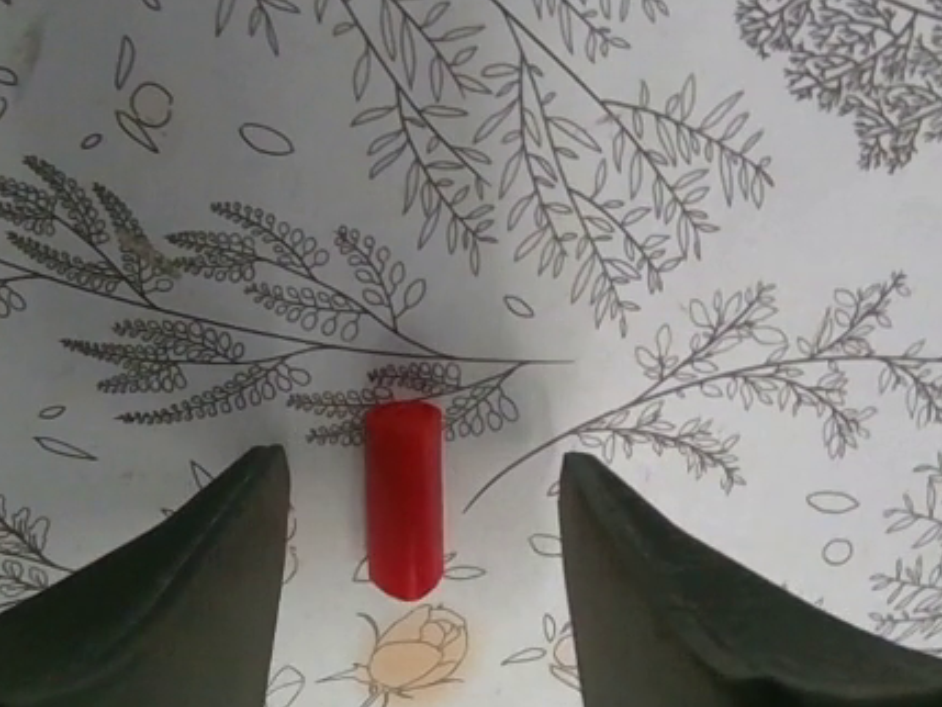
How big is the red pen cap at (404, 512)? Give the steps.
Real span ≈ 3.4 cm
Edge pixels: (403, 400), (406, 600)
Apparent span = sqrt((406 - 403)^2 + (600 - 400)^2) = 200 px
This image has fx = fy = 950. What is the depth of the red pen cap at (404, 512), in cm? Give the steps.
Depth = focal length * real span / apparent span = 950 * 3.4 / 200 = 16.1 cm
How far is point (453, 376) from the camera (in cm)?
15.4
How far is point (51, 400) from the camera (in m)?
0.142
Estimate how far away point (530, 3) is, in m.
0.139
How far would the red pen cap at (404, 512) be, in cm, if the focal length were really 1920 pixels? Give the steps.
Depth = focal length * real span / apparent span = 1920 * 3.4 / 200 = 32.6 cm
